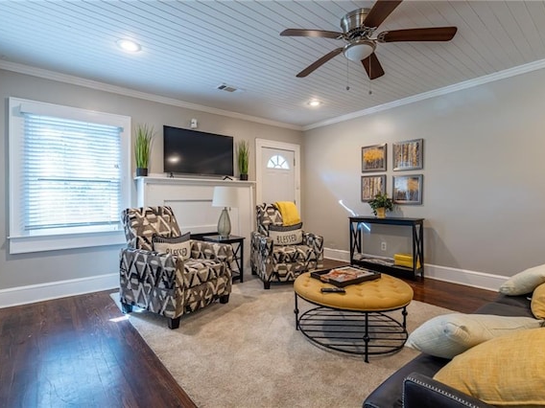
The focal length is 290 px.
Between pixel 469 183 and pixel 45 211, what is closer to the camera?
pixel 45 211

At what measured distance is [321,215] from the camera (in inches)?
216

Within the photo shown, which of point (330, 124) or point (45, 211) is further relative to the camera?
point (330, 124)

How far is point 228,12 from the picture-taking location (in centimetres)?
225

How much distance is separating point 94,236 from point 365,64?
3.50 m

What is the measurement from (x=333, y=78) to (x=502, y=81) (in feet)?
6.33

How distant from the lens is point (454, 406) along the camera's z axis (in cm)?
75

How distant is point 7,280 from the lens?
293 centimetres

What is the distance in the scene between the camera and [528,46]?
2856 mm

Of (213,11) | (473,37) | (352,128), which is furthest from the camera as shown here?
(352,128)

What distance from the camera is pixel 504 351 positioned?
2.66ft

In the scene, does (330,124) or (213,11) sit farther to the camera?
(330,124)

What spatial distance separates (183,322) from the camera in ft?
8.45

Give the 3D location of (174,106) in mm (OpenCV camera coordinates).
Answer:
(-1392, -1375, 4104)

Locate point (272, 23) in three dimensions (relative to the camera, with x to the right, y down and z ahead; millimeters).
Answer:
(2, -1478, 2402)

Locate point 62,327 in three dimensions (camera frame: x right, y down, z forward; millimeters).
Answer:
(-1803, 1060, 2465)

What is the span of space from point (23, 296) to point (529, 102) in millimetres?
5791

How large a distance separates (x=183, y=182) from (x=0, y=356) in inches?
101

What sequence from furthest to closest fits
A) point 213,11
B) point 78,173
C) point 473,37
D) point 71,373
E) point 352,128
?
point 352,128
point 78,173
point 473,37
point 213,11
point 71,373

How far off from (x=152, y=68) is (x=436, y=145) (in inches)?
144

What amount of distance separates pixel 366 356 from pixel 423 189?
2.87 meters

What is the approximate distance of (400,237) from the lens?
14.3ft

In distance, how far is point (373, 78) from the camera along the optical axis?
3080mm
